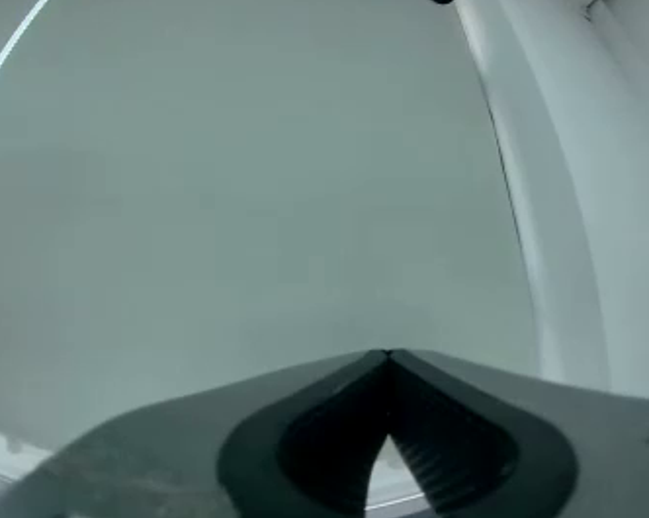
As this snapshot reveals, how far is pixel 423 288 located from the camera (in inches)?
26.94

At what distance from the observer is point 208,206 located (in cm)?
63.3

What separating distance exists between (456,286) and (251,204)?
533 mm

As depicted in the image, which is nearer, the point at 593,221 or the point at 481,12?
the point at 593,221

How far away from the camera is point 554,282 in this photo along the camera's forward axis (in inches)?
26.39

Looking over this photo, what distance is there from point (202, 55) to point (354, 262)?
70.5cm

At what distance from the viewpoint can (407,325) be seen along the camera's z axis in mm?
662

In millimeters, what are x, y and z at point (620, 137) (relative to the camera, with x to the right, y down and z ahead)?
(1100, -409, 700)

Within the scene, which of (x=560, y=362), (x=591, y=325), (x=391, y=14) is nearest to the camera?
(x=591, y=325)

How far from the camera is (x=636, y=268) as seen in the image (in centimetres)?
58.6

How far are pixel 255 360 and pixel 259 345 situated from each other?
0.105 feet

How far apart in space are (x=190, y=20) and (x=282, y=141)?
0.533 metres

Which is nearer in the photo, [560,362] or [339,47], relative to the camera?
[560,362]

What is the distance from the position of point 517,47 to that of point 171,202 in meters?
1.155

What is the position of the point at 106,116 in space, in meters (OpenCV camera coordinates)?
(-0.564, -0.327, 0.618)

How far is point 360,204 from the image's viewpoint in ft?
2.277

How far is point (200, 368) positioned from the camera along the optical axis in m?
0.579

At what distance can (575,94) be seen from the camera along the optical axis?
26.71 inches

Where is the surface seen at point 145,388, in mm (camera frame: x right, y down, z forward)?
(-357, 264, 553)

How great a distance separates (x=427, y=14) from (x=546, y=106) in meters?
0.660

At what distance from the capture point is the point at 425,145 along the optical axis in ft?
2.487

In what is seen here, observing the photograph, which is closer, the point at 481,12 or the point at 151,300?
the point at 151,300

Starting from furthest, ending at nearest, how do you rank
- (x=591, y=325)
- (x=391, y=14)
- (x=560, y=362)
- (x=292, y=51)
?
(x=391, y=14), (x=292, y=51), (x=560, y=362), (x=591, y=325)
